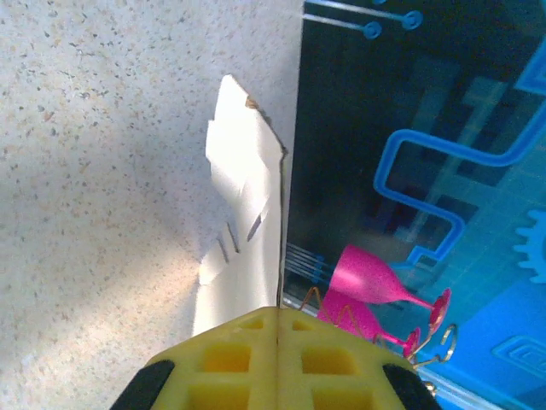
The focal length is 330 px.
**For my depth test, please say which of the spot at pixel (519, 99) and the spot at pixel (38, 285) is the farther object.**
the spot at pixel (519, 99)

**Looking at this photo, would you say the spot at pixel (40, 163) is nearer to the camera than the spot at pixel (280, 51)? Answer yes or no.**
yes

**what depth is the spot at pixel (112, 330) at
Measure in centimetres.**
about 30.3 cm

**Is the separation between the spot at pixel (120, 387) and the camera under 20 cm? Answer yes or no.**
no

